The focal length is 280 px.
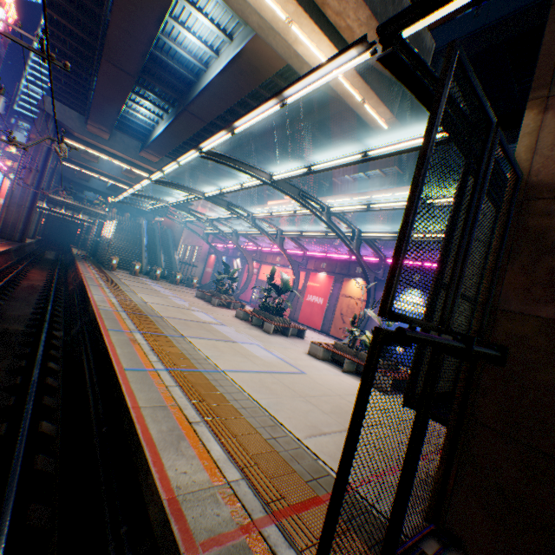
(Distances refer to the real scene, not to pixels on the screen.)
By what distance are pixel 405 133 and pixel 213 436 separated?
16.8m

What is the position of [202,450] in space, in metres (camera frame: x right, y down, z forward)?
(-1.08, 2.49, 4.00)

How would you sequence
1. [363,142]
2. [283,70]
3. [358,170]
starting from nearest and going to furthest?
1. [283,70]
2. [363,142]
3. [358,170]

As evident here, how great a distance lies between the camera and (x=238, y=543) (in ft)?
9.02

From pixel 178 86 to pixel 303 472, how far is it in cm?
2518

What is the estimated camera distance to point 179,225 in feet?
133

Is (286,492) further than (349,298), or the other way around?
(349,298)

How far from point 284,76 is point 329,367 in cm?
1759

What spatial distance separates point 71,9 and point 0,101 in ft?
63.3

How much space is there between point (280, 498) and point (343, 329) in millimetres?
16782

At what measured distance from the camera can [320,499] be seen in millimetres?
3646

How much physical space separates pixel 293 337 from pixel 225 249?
68.6 feet

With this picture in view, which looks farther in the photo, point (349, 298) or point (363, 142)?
point (363, 142)

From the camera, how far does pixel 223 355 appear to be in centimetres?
871

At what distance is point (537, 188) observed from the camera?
3.67 metres

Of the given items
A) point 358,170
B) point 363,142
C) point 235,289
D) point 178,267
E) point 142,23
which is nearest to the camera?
point 142,23

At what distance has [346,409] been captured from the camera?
276 inches

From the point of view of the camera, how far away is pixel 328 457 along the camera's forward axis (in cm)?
463

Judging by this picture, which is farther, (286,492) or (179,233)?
(179,233)

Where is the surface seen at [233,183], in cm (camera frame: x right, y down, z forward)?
(-600, -1288, 3800)

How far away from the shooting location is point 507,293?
12.0ft

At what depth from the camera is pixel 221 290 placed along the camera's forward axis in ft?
73.2

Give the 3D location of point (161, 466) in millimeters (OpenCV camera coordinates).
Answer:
(-1455, 2371, 3488)
